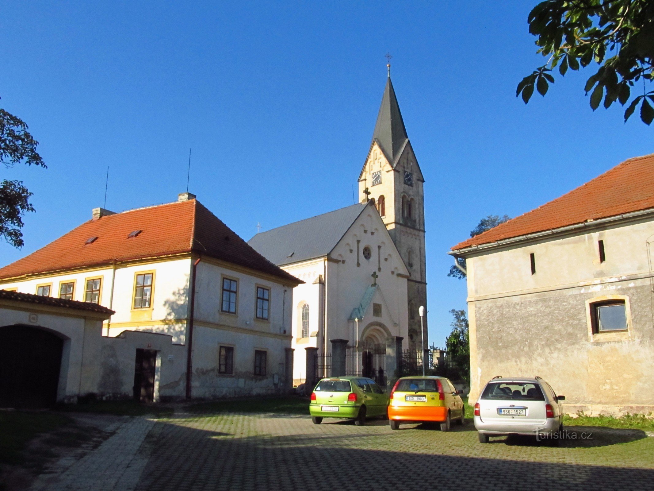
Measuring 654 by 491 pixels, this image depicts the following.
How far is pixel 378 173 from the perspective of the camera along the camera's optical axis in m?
58.2

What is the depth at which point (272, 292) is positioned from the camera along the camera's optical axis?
2889 centimetres

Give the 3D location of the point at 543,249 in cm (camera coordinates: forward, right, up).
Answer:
(1864, 675, -13)

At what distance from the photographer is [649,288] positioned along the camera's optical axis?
53.0ft

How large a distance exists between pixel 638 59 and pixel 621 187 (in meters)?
14.8

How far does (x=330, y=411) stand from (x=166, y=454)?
6910 millimetres

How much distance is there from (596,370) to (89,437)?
13.3 metres

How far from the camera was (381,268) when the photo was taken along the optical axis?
45281 millimetres

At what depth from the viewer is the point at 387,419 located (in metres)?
19.1

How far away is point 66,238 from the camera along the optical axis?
32469mm

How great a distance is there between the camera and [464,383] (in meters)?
27.5

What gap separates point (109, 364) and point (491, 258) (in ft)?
43.0

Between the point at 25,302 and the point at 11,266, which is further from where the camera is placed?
the point at 11,266

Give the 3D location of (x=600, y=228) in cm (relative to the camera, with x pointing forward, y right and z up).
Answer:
(1739, 794, 49)

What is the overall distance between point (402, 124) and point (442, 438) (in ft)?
167

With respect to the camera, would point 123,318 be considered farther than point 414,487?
Yes

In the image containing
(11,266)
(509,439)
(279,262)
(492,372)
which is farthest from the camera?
(279,262)

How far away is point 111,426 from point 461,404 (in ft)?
29.9

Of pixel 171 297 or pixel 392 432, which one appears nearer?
pixel 392 432

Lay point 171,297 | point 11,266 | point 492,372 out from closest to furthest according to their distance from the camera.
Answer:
point 492,372 → point 171,297 → point 11,266

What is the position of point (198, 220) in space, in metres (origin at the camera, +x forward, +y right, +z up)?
(27.75, -5.97, 1.17)

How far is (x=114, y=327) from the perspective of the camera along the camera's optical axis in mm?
26438

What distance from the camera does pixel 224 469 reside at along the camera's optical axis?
9.14 metres
